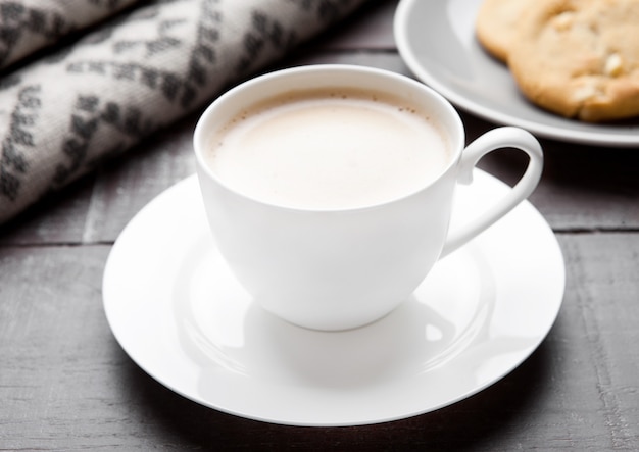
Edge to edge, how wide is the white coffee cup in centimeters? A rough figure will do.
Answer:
8 cm
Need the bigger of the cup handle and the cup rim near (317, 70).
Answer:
the cup rim
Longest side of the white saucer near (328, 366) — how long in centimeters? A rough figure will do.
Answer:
14 cm
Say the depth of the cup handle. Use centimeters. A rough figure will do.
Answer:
41 cm
